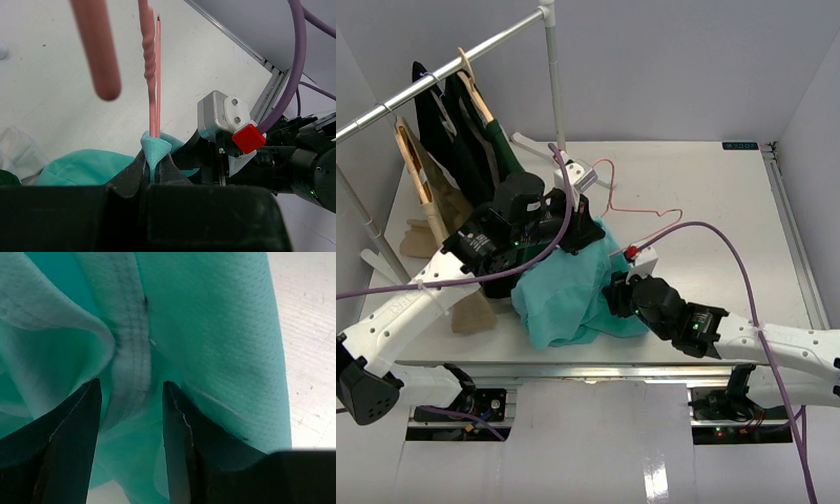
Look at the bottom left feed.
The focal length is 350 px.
(1) What's the depth of the t-shirt at [217, 265] in this frame? Roughly is fine. Tell me briefly.
Solution: Somewhere near 0.10 metres.
(2) Distance of pixel [102, 271] from the lens? Roughly is fine. Tell me briefly.
Solution: Maybe 0.11 metres.
(3) Let me know whether pixel [320, 319] is farther from the camera than 0.38 metres. Yes or no?
Solution: no
